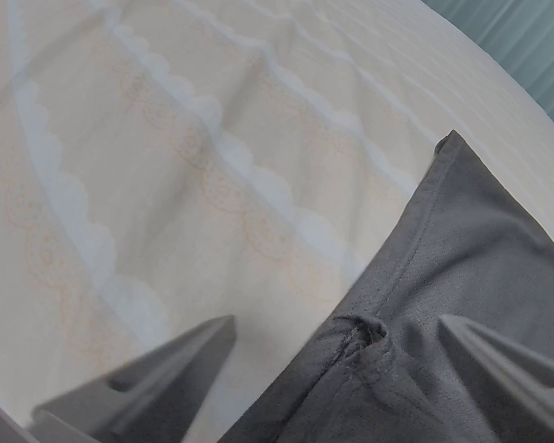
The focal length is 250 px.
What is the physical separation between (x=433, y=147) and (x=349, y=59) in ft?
0.382

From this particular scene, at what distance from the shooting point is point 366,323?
9.7 cm

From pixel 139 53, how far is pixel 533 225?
1.144 ft

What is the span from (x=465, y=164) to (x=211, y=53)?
213mm

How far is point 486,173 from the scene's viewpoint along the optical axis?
169 millimetres

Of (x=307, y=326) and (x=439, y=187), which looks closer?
(x=307, y=326)

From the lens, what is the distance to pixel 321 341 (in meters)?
0.096

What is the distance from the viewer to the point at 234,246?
4.23 inches

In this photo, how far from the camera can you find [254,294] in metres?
0.101

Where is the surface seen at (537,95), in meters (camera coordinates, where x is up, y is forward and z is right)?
(0.659, 0.797, 1.344)

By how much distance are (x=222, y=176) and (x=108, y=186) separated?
0.166 ft

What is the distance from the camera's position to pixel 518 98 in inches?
18.49

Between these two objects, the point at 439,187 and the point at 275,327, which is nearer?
the point at 275,327

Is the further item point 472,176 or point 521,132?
point 521,132

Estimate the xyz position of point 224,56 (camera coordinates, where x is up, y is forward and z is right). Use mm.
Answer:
(113, 159, -42)

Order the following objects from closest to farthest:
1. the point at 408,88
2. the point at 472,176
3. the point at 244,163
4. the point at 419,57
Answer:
1. the point at 244,163
2. the point at 472,176
3. the point at 408,88
4. the point at 419,57

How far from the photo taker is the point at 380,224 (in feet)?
0.431

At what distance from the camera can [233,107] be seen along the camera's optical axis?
13.9cm

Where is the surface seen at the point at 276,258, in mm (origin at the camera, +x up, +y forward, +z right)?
(-16, 110, -1)

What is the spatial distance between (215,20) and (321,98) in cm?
12.7

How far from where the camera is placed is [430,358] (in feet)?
0.326

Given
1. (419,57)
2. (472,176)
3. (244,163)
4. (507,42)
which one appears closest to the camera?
(244,163)

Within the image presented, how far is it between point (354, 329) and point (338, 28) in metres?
0.317
